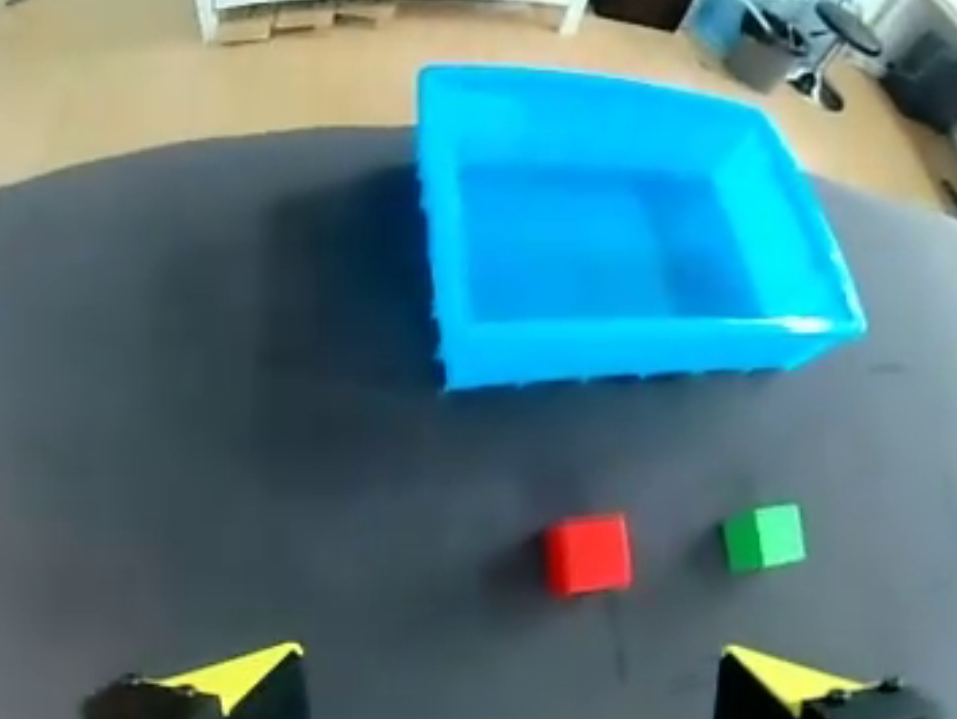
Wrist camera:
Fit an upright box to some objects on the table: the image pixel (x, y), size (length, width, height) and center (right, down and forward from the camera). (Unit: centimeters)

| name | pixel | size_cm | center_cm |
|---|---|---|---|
| red cube | [587, 552] | [3.2, 3.2, 2.9] | [4.8, 8.8, 24.2] |
| green cube | [763, 536] | [3.6, 3.2, 2.9] | [14.6, 9.0, 25.8] |
| blue plastic bin | [579, 225] | [23.5, 17.6, 7.3] | [8.4, -7.6, 30.0] |

